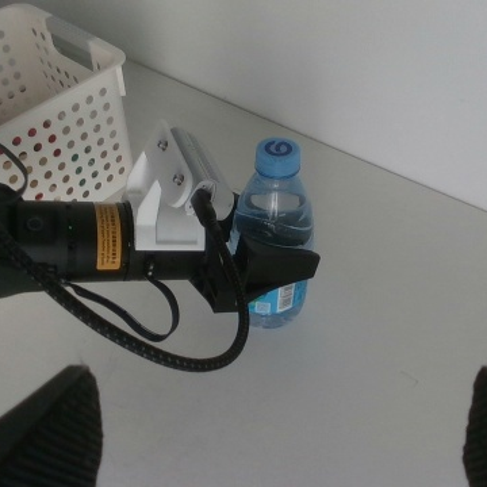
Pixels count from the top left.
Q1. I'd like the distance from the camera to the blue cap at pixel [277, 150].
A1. 442 millimetres

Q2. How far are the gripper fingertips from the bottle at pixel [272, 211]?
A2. 341 millimetres

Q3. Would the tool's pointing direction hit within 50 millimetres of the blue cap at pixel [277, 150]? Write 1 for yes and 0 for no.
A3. 1

